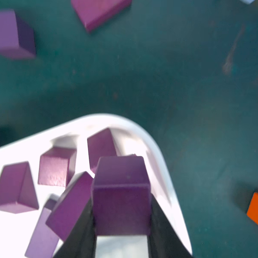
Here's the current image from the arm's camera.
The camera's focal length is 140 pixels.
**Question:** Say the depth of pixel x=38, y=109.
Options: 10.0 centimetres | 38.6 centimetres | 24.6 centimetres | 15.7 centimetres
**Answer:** 15.7 centimetres

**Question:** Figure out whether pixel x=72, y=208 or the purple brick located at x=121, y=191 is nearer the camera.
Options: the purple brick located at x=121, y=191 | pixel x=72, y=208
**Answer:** the purple brick located at x=121, y=191

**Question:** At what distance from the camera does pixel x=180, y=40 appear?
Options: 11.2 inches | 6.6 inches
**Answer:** 6.6 inches

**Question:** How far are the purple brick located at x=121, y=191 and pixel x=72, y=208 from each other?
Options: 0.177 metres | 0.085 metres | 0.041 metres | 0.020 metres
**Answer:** 0.085 metres

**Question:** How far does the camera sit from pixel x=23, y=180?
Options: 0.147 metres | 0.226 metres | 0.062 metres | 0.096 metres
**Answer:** 0.147 metres

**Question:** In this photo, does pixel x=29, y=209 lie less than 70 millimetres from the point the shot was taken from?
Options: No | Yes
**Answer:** No

